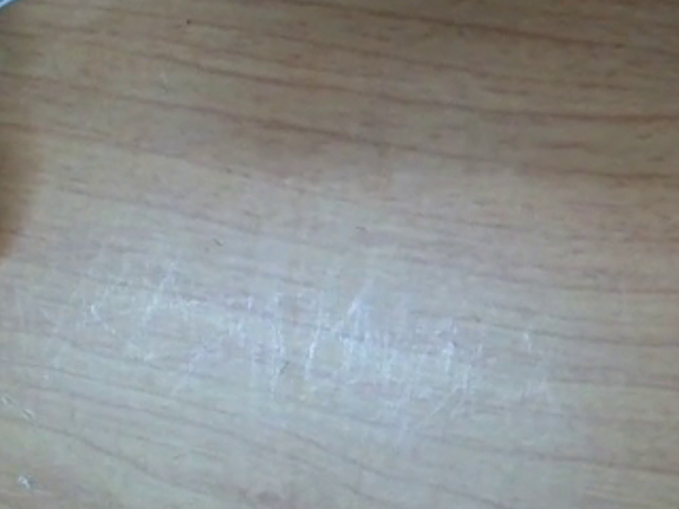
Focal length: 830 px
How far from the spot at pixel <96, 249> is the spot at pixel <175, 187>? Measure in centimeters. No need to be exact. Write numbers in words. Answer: two centimetres
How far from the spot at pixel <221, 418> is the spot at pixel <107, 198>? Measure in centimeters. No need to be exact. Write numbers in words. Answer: five centimetres
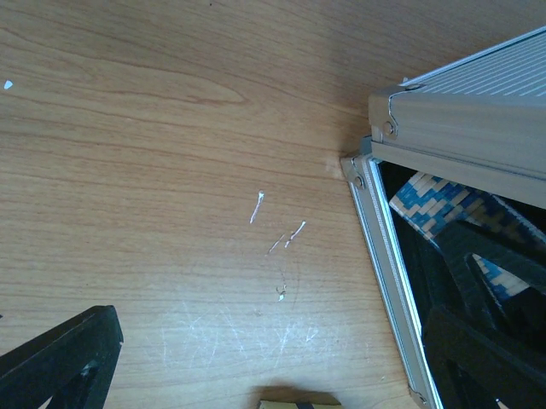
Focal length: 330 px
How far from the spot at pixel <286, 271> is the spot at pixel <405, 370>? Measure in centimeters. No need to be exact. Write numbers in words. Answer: thirteen centimetres
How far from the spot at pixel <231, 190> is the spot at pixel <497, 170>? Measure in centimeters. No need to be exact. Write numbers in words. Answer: twelve centimetres
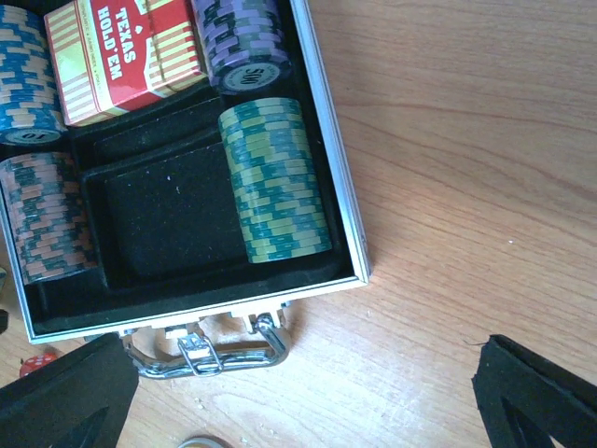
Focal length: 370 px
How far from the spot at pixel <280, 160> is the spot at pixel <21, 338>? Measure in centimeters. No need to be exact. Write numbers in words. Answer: twenty-five centimetres
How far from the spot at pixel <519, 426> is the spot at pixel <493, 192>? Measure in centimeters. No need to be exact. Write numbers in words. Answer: twelve centimetres
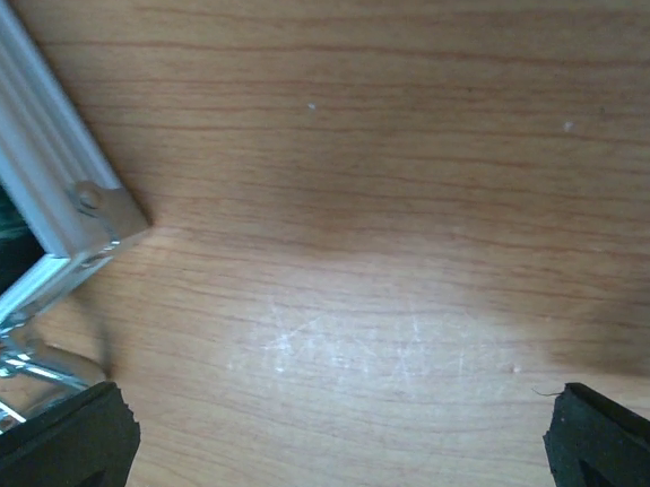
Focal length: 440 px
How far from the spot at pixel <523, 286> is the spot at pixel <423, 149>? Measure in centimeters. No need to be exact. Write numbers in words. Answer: four centimetres
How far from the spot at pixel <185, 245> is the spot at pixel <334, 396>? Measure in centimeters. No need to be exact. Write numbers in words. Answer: six centimetres
